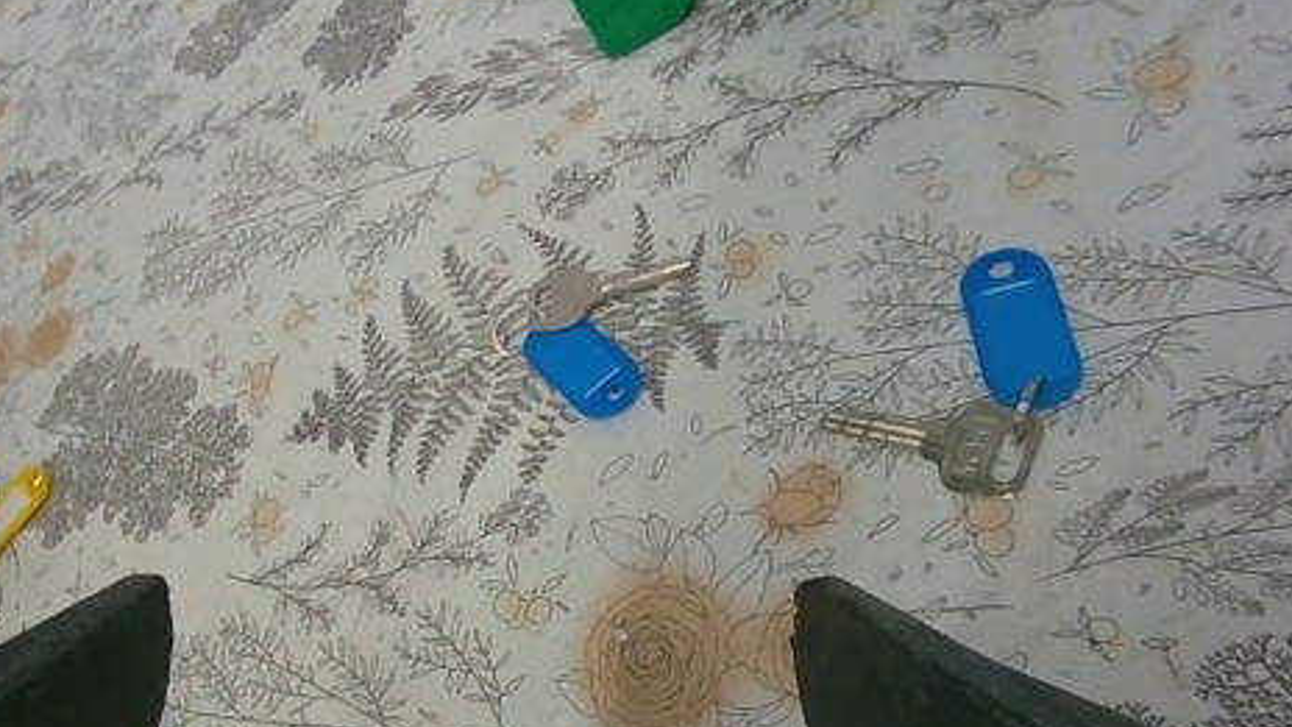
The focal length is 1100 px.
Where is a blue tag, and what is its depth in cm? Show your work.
Position in the image: (577, 357)
Edge pixels: (558, 391), (611, 338)
Size in pixels = √((611 − 558)² + (391 − 338)²) = 75 px
Real size ≈ 2.3 cm
Distance = focal length × real size ÷ size in pixels = 1100 × 2.3 ÷ 75 = 33.7 cm
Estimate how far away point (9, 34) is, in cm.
64.9
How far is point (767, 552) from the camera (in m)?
0.281
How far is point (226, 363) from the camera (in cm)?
41.9
